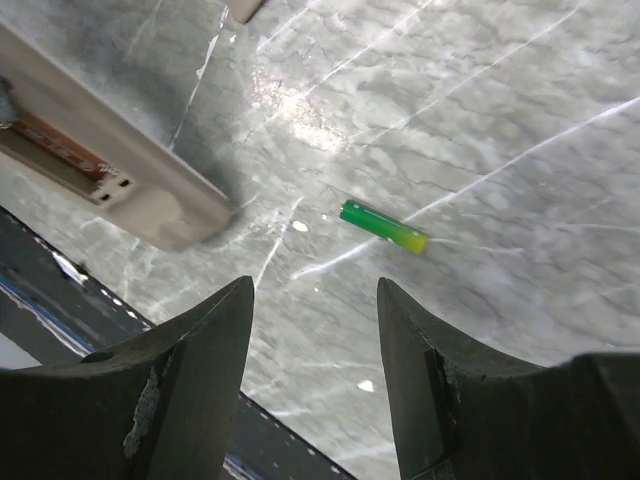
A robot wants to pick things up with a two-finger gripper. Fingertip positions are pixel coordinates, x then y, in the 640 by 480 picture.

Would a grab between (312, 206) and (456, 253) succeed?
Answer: Yes

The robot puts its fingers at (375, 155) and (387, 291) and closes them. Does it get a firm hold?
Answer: No

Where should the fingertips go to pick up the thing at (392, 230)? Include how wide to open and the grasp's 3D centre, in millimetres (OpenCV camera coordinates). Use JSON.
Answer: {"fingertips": [[316, 190], [455, 258]], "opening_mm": 76, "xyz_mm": [28, -7, 195]}

